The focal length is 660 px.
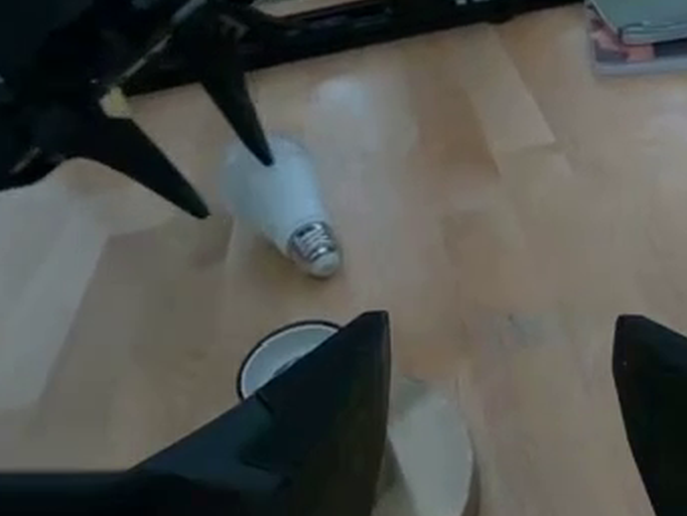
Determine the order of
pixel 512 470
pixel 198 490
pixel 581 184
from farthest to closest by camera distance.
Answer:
pixel 581 184, pixel 512 470, pixel 198 490

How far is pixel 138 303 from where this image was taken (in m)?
0.389

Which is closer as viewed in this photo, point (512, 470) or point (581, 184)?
point (512, 470)

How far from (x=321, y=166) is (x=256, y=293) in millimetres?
123

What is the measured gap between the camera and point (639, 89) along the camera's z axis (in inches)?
16.99

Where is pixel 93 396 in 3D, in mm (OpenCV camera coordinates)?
(-119, 66, 342)

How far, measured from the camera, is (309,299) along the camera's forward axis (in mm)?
354

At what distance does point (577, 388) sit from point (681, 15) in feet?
1.149

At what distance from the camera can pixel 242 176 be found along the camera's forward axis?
38.5 centimetres

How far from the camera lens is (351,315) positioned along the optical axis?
1.107 ft

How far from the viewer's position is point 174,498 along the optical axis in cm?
4.2

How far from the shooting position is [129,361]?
1.157 feet

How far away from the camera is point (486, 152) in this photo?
0.419 meters

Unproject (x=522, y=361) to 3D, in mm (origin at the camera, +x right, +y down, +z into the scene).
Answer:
(79, 46, 285)

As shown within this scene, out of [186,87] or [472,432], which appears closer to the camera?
[472,432]

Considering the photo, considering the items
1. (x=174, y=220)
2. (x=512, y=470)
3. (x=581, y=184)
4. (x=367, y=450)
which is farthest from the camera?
(x=174, y=220)

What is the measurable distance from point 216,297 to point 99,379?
2.74 inches

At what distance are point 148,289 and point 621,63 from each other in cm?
35.4

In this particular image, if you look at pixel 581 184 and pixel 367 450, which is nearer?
pixel 367 450

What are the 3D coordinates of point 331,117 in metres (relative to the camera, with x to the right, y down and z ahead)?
(-0.008, -0.108, 0.508)

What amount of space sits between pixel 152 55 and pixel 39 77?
0.051 metres

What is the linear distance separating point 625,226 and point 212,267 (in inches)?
9.22

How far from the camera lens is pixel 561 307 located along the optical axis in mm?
302
